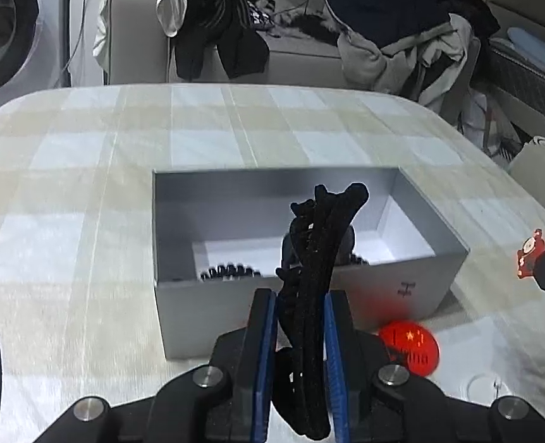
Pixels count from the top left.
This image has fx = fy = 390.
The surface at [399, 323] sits 0.238 m from the camera.
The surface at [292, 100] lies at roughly 0.536 m from the camera.
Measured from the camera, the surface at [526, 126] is 1.642 m away.
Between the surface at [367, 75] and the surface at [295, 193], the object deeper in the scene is the surface at [367, 75].
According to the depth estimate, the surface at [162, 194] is 0.246 m from the camera.
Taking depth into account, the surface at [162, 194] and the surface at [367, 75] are 1.094 m apart.
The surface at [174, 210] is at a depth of 0.255 m.
